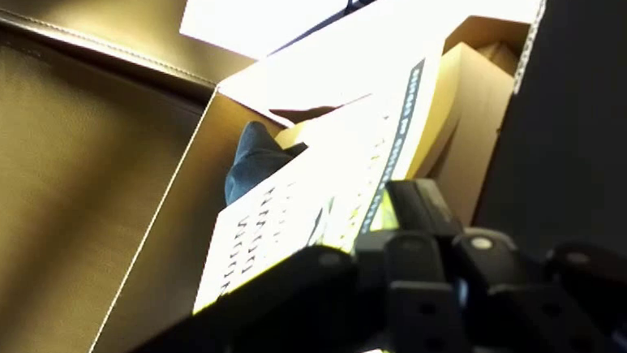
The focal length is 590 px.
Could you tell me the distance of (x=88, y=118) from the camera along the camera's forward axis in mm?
462

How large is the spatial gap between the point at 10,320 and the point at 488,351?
41.7 cm

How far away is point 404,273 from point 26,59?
0.43 m

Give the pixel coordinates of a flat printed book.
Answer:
(313, 195)

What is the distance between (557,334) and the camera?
3.66 inches

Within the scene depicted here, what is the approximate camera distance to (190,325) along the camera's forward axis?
10.1cm

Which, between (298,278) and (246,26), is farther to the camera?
(246,26)

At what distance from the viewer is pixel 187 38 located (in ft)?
1.55

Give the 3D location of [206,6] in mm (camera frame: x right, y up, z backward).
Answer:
(-84, 134, -465)

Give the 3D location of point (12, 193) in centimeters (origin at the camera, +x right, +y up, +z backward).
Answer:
(-22.4, -1.3, -44.2)

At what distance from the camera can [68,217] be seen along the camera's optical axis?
449 mm

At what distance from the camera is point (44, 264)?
0.44 metres

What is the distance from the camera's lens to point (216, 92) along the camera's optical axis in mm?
455

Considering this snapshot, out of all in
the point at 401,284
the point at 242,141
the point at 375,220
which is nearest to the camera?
the point at 401,284

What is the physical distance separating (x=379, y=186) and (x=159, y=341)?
12.4cm

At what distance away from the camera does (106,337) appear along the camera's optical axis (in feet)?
1.34

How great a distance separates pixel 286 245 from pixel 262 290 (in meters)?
0.16

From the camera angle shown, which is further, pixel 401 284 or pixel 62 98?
pixel 62 98
